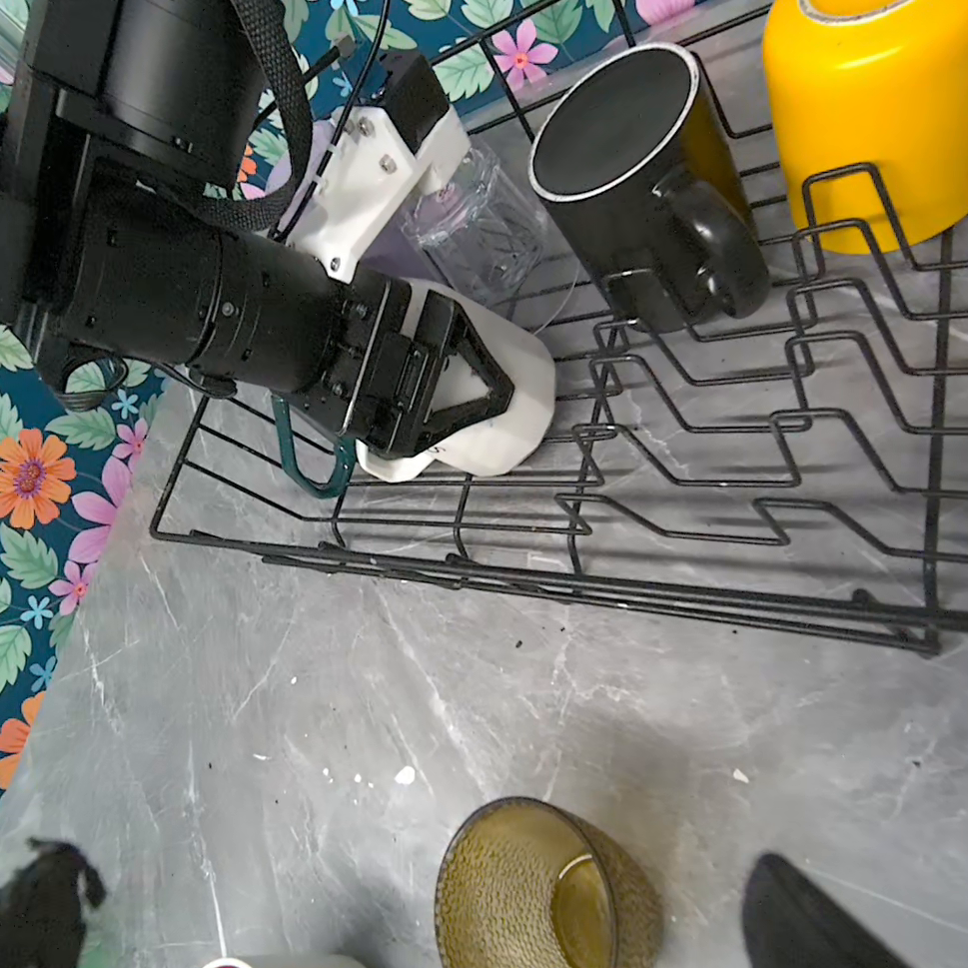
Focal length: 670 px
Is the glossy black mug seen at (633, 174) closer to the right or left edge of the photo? right
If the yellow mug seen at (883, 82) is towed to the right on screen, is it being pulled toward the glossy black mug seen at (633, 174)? no
